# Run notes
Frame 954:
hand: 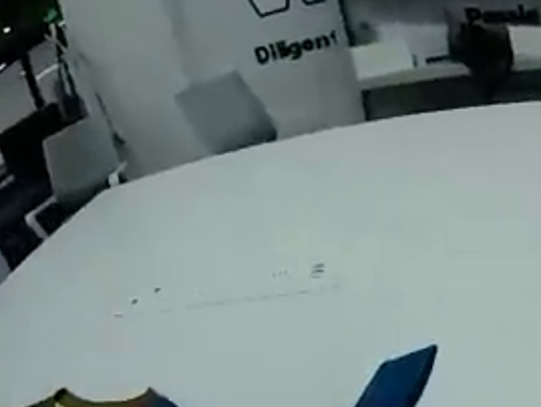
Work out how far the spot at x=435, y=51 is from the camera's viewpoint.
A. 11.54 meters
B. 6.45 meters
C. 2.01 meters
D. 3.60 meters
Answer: C.
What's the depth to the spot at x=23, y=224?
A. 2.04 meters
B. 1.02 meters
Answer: A.
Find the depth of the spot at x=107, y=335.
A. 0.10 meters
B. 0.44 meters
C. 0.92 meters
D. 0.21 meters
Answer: B.
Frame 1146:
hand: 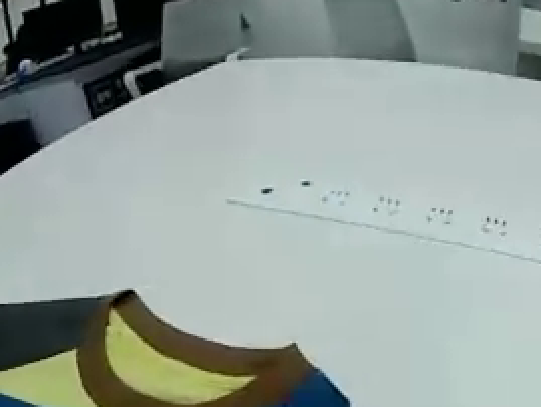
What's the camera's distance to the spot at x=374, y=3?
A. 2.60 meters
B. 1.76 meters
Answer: B.
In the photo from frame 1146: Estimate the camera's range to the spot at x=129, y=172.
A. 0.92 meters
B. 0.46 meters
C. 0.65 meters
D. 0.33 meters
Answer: B.
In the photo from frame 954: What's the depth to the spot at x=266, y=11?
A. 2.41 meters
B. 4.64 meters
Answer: A.
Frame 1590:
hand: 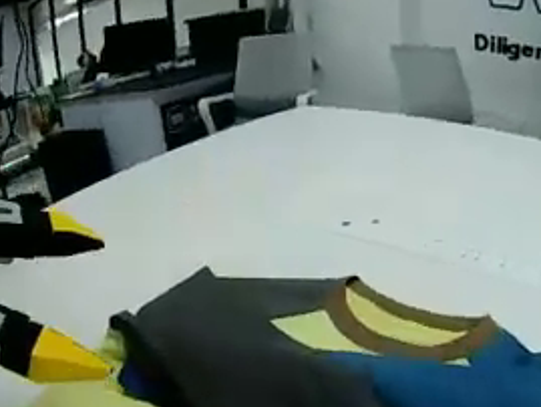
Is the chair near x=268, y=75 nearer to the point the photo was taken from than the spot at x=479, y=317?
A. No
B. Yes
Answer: A.
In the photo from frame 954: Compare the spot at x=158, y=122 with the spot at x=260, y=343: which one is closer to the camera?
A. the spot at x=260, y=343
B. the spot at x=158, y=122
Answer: A.
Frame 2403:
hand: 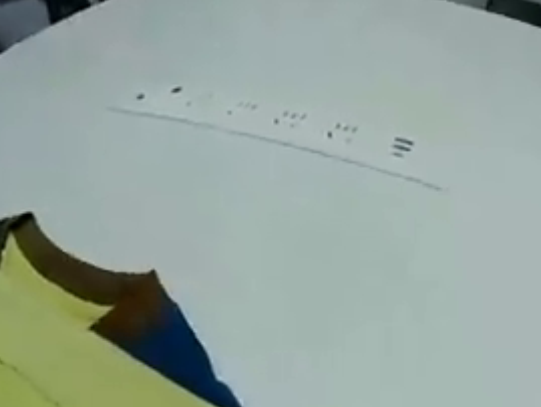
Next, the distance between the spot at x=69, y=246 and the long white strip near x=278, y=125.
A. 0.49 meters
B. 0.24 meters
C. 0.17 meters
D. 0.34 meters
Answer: C.
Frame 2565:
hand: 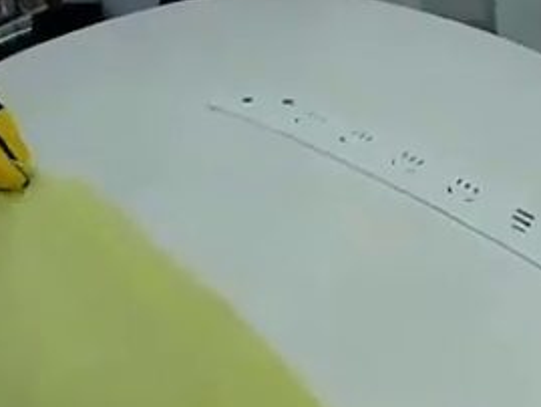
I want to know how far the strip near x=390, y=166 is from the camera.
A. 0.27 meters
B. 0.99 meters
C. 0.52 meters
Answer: A.
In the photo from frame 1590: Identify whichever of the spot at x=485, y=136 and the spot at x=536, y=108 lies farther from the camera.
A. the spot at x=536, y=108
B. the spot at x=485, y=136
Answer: A.
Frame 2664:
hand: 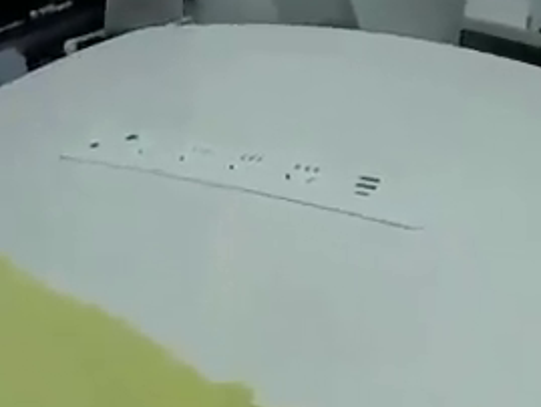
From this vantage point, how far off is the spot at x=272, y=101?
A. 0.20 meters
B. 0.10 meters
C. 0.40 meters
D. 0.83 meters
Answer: C.
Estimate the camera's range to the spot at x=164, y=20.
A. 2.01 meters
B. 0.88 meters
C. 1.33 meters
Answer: A.
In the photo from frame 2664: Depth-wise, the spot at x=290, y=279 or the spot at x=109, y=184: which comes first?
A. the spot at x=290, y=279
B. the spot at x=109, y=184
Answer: A.
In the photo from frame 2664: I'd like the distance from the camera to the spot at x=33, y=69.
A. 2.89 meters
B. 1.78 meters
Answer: B.
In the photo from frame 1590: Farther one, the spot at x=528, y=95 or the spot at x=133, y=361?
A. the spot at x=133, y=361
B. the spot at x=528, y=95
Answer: B.
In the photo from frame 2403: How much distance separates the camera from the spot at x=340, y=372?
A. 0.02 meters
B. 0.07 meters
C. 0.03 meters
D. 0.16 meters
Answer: D.
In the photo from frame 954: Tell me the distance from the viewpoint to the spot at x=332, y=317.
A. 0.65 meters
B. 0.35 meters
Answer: B.
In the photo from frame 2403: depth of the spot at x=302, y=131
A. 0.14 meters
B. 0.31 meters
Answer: B.
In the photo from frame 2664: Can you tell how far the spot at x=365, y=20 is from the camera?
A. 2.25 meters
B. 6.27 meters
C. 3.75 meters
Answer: A.
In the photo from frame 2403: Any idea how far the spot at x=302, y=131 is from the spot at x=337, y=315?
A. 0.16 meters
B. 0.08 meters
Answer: A.
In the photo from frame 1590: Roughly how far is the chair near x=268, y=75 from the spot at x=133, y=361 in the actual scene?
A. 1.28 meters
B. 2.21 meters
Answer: B.
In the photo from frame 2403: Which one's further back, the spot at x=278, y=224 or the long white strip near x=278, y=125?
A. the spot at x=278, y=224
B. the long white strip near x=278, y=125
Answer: B.
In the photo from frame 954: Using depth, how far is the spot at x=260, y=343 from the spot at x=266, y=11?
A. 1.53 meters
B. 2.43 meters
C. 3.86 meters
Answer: B.
